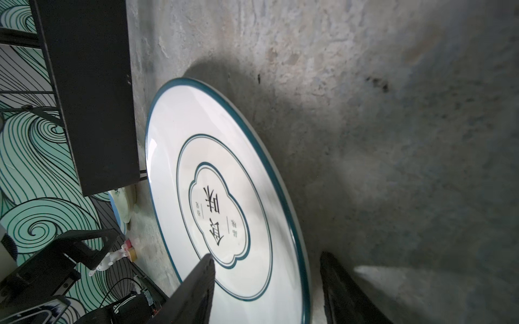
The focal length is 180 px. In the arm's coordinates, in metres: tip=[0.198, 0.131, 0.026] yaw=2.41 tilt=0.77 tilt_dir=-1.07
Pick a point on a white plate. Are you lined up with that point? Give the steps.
White plate: at (222, 204)
Going straight down, the gripper lands at: (281, 248)
Offset right in the picture ≈ -0.058 m
Offset up in the picture ≈ 0.007 m
Picture right, in the arm's axes = (cos(yaw), sin(yaw)) = (cos(2.41), sin(2.41)) = (-0.744, 0.668)
Picture up, in the arm's axes = (-sin(yaw), cos(yaw)) = (-0.668, -0.744)
Move = offset right × picture right + offset up × picture up = -0.058 × (-0.744, 0.668) + 0.007 × (-0.668, -0.744) = (0.038, -0.044) m
Target = tip + move = (0.198, 0.131) + (0.038, -0.044) = (0.236, 0.087) m
Length of the move = √(0.038² + (-0.044)²) = 0.058 m
Lined up (within 0.02 m)? 0.058 ≥ 0.02, so no
